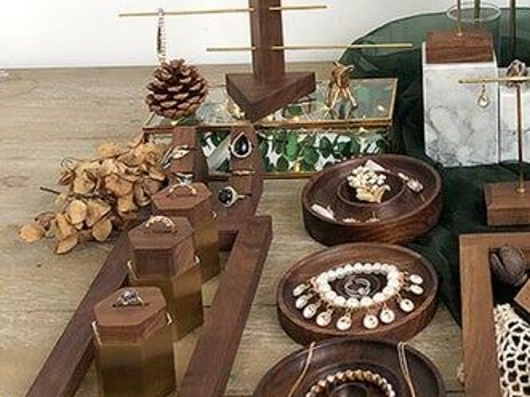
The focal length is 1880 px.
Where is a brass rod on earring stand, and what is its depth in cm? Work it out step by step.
Pixel: (215, 10)
Opposite edges: (117, 15), (327, 7)
Apparent size = sqrt((327 - 117)^2 + (15 - 7)^2) = 210 px
Physical size ≈ 18.0 cm
Depth = focal length * physical size / apparent size = 1880 * 18.0 / 210 = 161.1 cm
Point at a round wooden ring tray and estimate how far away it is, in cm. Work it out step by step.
Pixel: (357, 330)
Opposite edges: (276, 300), (436, 287)
Apparent size = sqrt((436 - 276)^2 + (300 - 287)^2) = 161 px
Physical size ≈ 12.1 cm
Depth = focal length * physical size / apparent size = 1880 * 12.1 / 161 = 141.3 cm
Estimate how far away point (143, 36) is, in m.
1.883
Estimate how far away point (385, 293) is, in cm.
140.2
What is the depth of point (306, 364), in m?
1.321
